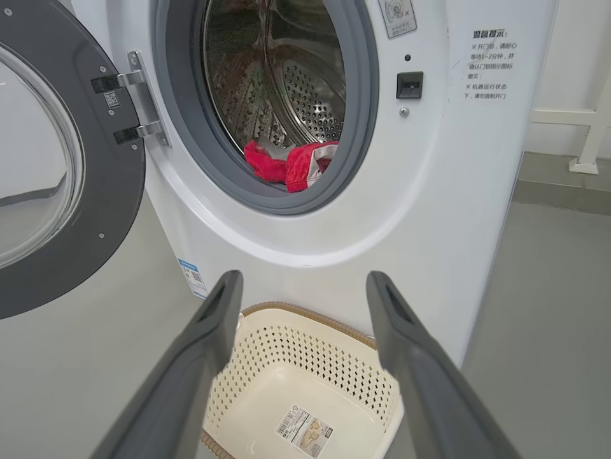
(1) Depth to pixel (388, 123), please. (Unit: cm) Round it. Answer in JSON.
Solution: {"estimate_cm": 32}
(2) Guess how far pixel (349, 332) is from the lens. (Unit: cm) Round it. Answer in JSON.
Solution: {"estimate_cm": 47}
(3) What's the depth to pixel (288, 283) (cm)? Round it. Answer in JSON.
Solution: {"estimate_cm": 51}
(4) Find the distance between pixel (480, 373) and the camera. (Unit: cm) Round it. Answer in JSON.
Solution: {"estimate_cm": 54}
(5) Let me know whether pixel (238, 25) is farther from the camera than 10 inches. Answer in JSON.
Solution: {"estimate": true}
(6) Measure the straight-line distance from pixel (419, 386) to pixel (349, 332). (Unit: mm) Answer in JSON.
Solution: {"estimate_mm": 424}
